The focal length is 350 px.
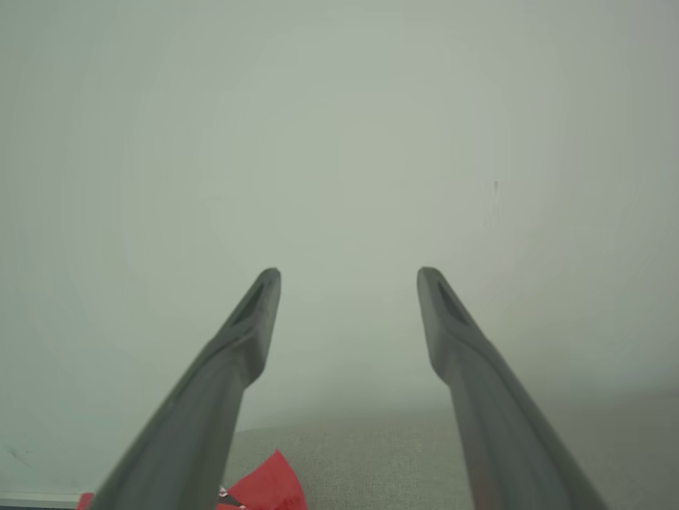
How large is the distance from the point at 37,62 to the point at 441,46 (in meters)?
0.522

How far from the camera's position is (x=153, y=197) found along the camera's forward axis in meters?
0.478

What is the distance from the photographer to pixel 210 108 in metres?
0.447

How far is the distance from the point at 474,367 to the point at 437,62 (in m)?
0.442

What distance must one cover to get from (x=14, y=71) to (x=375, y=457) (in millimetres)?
670

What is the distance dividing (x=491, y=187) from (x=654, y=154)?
0.213 metres

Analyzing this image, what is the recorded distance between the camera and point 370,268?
48.3 centimetres

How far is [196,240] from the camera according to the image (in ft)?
1.600

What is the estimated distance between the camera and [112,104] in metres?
0.452

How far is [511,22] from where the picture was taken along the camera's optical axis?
405 millimetres

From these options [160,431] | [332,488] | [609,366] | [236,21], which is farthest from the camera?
[609,366]

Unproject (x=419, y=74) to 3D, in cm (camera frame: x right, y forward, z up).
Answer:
(9.9, 42.4, 22.2)

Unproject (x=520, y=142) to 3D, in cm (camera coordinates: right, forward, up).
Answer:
(23.1, 43.6, 14.4)

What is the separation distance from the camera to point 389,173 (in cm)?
45.4

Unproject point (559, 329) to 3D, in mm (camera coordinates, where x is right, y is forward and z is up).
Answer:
(322, 486, -108)

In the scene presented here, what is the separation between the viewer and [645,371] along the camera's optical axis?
1.614ft

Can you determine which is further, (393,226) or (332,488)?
(393,226)

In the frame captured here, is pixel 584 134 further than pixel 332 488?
Yes

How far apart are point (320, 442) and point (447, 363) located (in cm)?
35.9

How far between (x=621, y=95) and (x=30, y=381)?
0.982m

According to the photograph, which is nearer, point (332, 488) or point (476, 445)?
point (476, 445)

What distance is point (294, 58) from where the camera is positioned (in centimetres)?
42.7

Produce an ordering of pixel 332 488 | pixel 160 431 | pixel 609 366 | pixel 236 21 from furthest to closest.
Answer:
pixel 609 366
pixel 236 21
pixel 332 488
pixel 160 431
